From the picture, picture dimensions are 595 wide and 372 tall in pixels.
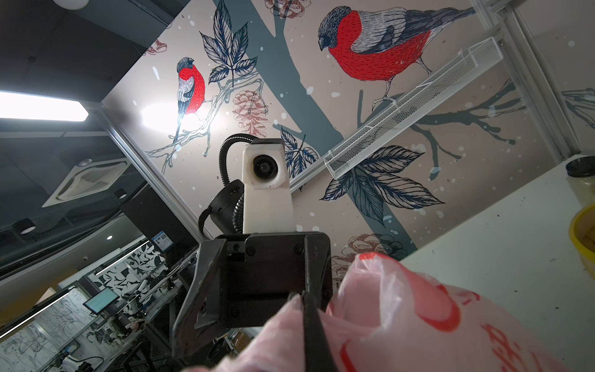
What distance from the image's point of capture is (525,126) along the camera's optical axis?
58.1 centimetres

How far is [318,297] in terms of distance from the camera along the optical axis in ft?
0.43

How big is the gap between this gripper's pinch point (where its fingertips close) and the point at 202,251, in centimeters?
9.7

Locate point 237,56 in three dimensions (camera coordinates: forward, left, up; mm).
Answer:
(615, 180, 349)

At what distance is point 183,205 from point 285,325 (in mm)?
765

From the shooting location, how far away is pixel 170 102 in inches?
25.99

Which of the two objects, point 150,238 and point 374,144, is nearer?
point 374,144

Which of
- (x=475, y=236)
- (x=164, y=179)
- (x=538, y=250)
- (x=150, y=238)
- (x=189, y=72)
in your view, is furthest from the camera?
(x=150, y=238)

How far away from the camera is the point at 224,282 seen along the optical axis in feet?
0.55

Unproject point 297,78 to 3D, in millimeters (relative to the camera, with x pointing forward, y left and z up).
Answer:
(614, 4, 289)

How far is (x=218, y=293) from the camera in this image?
0.16 metres

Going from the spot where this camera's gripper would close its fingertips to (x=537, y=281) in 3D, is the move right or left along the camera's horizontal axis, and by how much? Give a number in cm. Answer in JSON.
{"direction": "right", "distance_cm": 41.9}

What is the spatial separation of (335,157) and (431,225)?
15.21 inches

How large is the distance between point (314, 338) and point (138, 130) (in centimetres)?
84.3

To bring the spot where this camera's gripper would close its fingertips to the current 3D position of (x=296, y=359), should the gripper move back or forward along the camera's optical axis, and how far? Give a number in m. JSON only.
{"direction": "back", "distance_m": 0.032}

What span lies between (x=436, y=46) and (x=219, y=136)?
2.193 ft

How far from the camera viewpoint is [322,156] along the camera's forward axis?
638 mm

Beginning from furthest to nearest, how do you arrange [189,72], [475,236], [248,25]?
[189,72] → [248,25] → [475,236]

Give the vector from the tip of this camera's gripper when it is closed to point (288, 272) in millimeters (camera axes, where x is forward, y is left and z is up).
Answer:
(80, 9, -19)

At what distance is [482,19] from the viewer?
533mm

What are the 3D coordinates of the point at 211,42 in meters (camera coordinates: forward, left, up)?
(0.613, 0.256, 0.388)

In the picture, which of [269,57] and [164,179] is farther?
[164,179]

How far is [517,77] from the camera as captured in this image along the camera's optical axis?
21.74 inches

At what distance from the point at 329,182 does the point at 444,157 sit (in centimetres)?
34.7

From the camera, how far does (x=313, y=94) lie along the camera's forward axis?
0.62 m

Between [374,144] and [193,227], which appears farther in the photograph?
[193,227]

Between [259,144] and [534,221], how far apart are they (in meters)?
0.63
